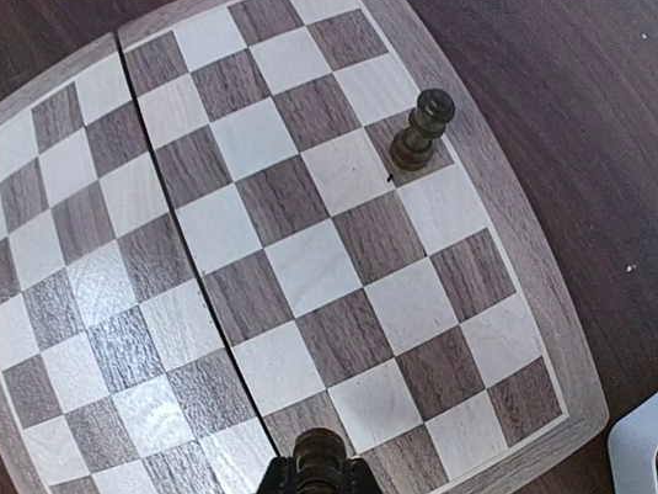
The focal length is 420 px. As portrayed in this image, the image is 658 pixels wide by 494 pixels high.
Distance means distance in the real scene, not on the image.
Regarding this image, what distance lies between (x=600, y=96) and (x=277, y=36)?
0.639 ft

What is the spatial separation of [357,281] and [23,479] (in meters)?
0.19

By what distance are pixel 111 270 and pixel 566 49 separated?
0.28m

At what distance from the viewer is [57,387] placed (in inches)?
6.08

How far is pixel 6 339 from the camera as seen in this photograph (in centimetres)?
15.7

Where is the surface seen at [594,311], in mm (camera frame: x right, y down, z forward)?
(142, 33, 190)

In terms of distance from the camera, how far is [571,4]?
0.22m

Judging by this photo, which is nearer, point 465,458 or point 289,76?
point 465,458

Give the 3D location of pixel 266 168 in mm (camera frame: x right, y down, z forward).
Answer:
(-26, -33, 171)

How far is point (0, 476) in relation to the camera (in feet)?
0.55

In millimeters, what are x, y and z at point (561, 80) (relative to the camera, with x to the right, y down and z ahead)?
(140, -99, 210)

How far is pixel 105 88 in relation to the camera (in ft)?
0.58

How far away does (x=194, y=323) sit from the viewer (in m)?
0.16

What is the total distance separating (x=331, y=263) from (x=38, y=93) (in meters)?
0.18

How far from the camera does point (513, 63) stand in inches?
8.29

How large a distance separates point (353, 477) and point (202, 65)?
0.18m

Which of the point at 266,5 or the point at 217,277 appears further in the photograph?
the point at 266,5

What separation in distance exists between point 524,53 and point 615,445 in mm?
227

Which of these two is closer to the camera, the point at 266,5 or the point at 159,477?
the point at 159,477

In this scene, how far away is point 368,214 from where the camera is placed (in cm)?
16.9

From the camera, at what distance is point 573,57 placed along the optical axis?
0.21 metres
